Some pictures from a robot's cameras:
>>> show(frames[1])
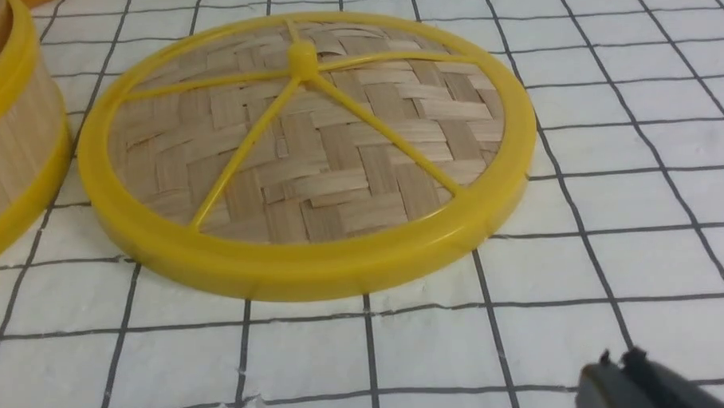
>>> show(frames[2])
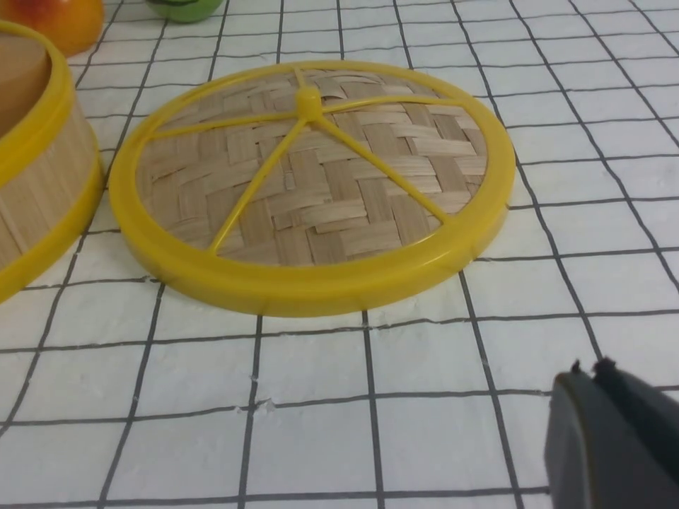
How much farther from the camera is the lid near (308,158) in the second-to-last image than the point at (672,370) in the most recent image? 55 millimeters
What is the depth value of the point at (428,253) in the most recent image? Approx. 293 millimeters
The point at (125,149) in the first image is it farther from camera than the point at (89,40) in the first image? No
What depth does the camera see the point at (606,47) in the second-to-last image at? Approx. 437 millimeters
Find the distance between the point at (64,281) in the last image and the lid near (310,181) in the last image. Approx. 132 millimeters
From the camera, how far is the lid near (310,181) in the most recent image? Approx. 321 millimeters
